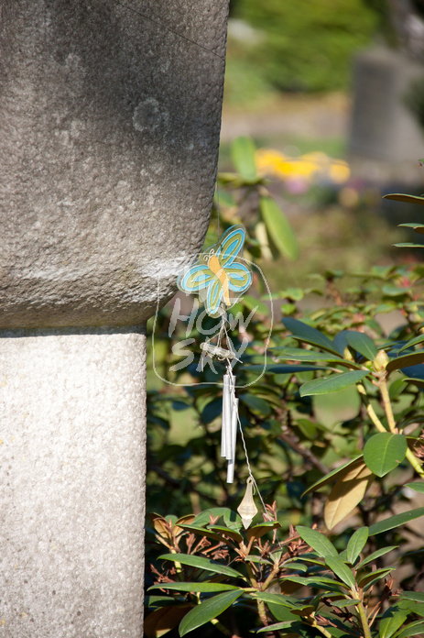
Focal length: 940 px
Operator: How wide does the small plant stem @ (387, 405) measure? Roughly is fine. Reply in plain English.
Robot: 10mm, roughly.
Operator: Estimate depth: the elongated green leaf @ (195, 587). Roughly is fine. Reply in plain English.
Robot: That's 1074mm.
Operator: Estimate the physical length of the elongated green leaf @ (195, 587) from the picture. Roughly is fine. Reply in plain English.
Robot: I make the elongated green leaf @ (195, 587) about 102mm.
